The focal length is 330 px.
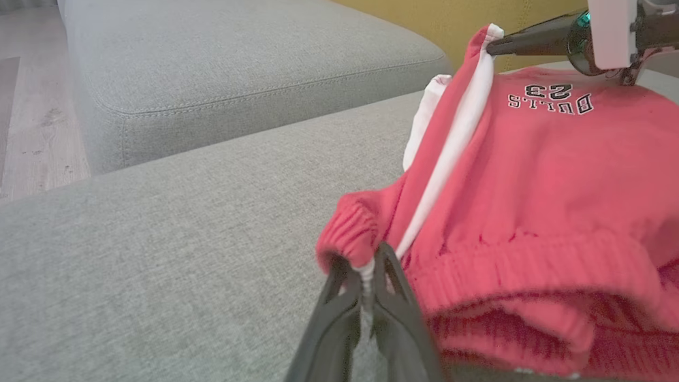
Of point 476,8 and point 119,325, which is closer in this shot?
point 119,325

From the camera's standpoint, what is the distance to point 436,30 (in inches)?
26.72

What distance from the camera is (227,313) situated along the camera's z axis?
11.8cm

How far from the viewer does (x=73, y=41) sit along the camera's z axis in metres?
0.618

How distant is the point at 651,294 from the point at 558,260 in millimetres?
23

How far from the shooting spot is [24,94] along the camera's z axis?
124.2cm

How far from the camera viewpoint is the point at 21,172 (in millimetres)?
861

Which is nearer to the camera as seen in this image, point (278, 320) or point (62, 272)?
point (278, 320)

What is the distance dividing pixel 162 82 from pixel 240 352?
0.385m

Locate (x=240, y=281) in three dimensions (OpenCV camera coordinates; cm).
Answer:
(-3.8, 3.5, 12.9)

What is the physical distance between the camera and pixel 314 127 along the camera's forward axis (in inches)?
9.80

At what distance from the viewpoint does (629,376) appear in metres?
0.091

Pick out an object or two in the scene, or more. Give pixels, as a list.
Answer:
- red shorts (609, 191)

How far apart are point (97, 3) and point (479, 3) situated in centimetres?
74.6

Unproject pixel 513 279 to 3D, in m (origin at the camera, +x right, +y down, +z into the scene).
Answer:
(0.048, 0.024, 0.086)

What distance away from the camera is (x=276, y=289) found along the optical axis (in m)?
0.126

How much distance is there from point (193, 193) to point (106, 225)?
4.1 cm

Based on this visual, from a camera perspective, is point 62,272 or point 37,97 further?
point 37,97
